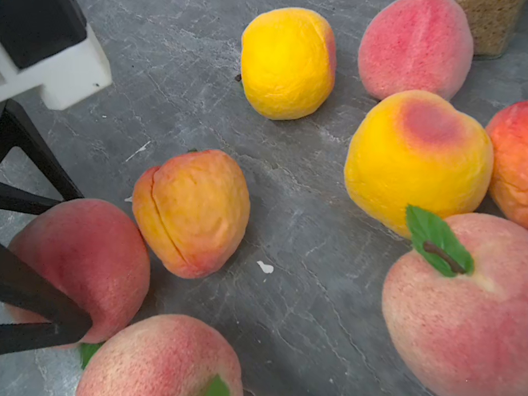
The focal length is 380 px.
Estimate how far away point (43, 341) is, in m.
0.176
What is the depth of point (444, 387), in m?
0.156
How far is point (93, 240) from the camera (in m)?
0.198
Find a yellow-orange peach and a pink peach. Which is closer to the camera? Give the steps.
Yellow-orange peach: pixel (191, 199), depth ~ 20.9 cm
Pink peach: pixel (416, 42), depth ~ 24.5 cm
Depths: 20.9 < 24.5
Closer: yellow-orange peach
